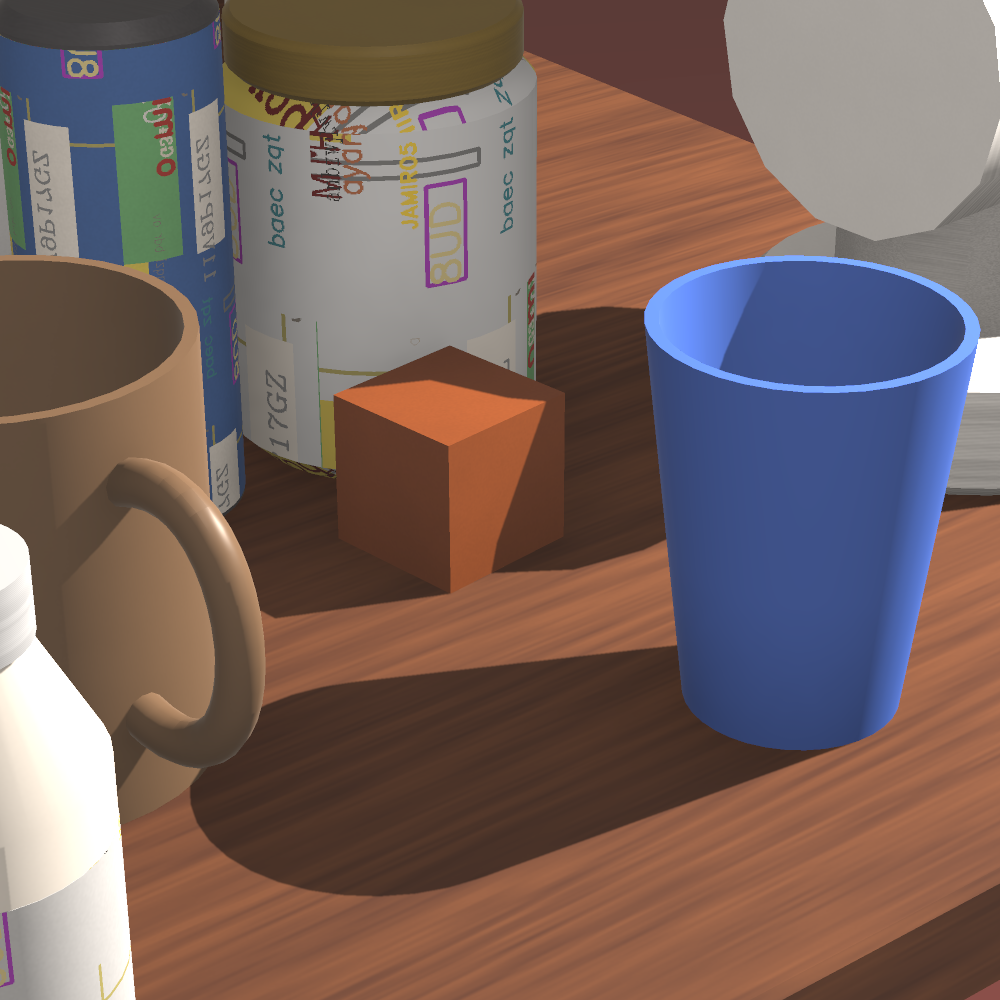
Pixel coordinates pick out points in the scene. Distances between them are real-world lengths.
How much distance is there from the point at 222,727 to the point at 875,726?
0.493 ft

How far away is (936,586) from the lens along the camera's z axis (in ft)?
2.09

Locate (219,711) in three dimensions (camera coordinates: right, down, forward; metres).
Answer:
(-0.054, 0.041, 0.513)

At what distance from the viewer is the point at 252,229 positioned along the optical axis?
0.66 m

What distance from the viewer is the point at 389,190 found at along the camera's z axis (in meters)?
0.64

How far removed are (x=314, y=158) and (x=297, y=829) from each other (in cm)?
17.6

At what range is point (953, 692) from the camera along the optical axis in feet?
1.95

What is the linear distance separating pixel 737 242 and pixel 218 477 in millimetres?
237

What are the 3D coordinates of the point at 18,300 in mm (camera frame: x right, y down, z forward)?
(-104, -43, 573)

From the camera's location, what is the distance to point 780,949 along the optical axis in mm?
512

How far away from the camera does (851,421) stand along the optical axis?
52.6 centimetres

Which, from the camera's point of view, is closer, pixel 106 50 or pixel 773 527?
pixel 773 527

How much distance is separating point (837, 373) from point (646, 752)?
9.5 centimetres

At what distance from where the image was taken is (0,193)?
792mm

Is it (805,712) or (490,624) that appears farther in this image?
(490,624)

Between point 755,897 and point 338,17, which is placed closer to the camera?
point 755,897

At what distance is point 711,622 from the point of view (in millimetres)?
564
